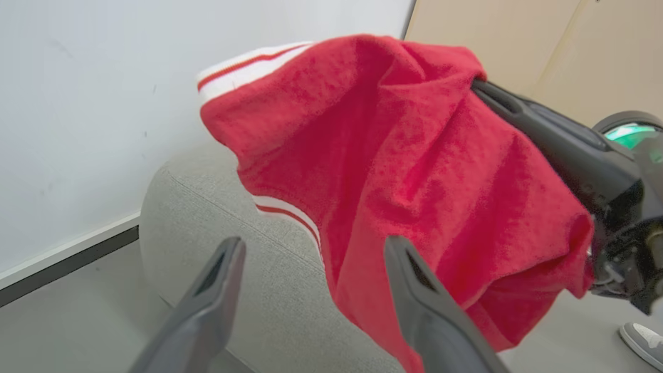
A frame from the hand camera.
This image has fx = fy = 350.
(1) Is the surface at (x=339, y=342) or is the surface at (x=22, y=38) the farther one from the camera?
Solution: surface at (x=22, y=38)
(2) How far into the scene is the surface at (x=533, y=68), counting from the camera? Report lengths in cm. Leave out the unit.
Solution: 143.3
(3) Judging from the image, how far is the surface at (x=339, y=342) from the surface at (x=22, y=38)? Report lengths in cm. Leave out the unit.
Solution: 60.1
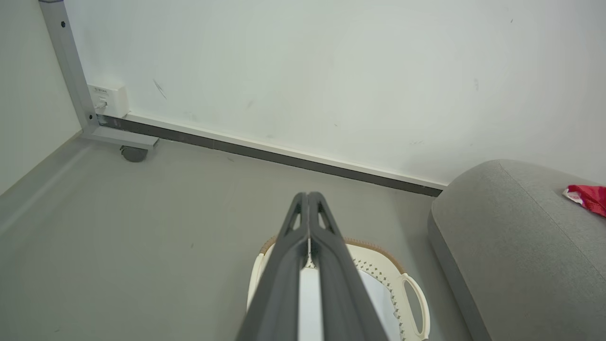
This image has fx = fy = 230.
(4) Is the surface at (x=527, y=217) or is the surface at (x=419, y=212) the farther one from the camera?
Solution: surface at (x=419, y=212)
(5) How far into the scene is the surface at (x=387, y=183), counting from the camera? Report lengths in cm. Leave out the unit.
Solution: 91.0
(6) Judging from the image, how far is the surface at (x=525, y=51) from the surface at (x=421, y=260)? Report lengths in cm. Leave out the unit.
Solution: 65.1
